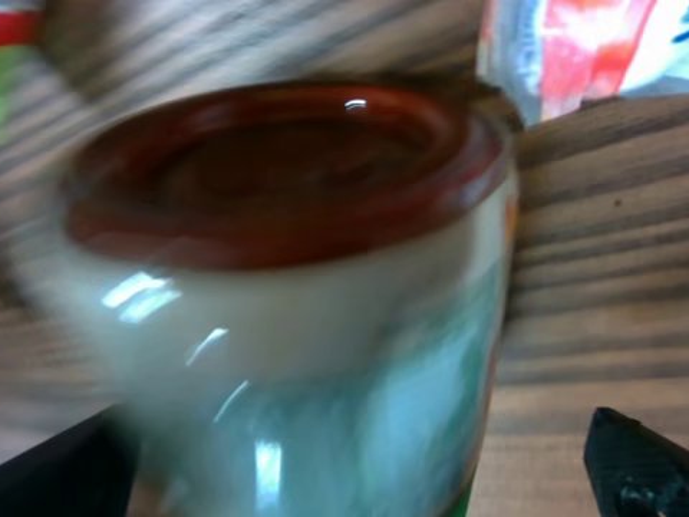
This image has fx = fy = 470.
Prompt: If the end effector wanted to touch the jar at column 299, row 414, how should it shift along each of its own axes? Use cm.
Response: left: 1.3 / up: 0.3 / forward: 0.1

